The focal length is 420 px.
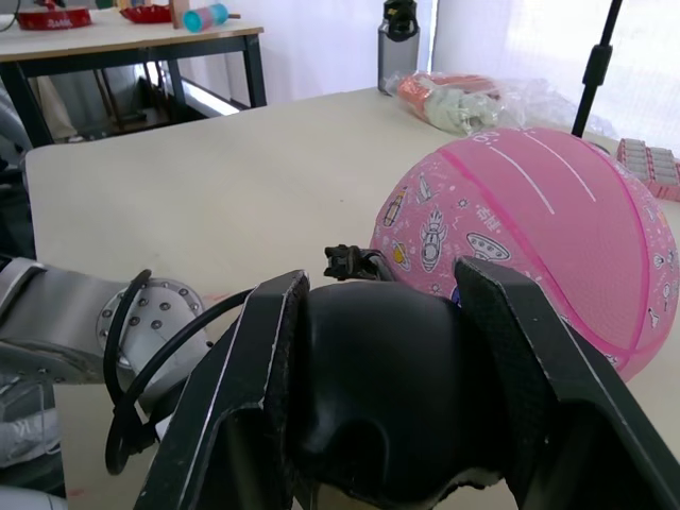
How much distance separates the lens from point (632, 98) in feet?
2.39

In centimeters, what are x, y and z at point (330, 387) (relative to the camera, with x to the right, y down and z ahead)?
(-0.2, 2.2, 6.7)

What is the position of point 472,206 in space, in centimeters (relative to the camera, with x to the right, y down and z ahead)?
(6.8, -2.4, 21.6)

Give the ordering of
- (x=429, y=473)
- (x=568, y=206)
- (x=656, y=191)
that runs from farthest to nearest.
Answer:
(x=656, y=191)
(x=568, y=206)
(x=429, y=473)

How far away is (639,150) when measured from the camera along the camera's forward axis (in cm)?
60.2

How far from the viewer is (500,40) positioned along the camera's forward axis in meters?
0.91

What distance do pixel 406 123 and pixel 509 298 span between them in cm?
74.0

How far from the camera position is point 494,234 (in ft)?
0.68

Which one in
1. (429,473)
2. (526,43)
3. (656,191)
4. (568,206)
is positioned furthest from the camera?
(526,43)

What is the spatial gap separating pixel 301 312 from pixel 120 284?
0.676 ft

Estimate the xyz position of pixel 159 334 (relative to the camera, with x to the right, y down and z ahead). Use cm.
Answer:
(-10.0, 4.5, 22.4)

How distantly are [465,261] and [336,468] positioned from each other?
51 millimetres

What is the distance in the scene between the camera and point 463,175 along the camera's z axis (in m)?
0.23

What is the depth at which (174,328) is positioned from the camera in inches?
8.96

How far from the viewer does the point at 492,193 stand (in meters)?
0.22

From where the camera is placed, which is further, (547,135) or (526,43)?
(526,43)

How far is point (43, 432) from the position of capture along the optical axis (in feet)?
3.17

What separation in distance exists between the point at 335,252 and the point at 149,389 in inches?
4.81

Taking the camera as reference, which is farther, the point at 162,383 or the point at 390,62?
the point at 390,62

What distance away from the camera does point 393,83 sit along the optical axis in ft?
2.92

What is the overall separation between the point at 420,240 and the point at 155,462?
192 mm

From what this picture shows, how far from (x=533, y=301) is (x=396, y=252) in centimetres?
17.2

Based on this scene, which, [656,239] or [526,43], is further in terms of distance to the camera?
[526,43]
